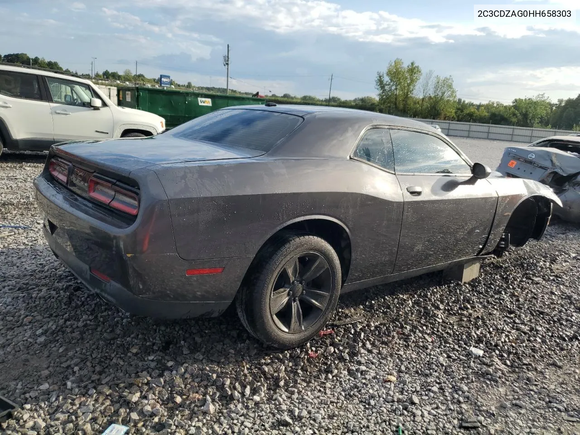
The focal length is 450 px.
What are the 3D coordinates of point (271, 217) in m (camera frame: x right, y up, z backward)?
(-0.11, 0.00, -2.65)

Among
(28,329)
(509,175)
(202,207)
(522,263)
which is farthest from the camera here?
(509,175)

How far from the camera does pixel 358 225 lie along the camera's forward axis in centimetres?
310

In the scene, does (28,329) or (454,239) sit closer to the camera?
(28,329)

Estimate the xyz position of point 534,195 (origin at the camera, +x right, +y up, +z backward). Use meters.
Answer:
(2.57, 0.23, -4.72)

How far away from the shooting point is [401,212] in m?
3.33

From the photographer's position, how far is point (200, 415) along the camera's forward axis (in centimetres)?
233

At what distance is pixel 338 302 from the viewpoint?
387cm

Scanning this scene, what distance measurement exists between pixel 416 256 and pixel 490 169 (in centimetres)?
112

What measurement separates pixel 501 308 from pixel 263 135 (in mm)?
2641

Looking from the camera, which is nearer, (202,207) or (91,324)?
(202,207)

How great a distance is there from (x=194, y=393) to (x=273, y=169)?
136 cm

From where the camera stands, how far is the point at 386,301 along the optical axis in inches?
155

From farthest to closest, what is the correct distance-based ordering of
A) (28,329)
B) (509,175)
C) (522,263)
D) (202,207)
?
(509,175), (522,263), (28,329), (202,207)

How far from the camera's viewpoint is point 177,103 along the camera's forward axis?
16.6 m

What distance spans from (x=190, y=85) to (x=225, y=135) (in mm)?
72193

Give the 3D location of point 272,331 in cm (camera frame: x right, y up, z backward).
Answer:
(-11, -72, -282)

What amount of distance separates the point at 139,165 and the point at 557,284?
440cm

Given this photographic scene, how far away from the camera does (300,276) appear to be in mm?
2951

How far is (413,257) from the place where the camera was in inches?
142

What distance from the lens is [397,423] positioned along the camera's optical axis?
241cm

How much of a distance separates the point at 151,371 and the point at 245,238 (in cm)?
97

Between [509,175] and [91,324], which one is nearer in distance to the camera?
[91,324]
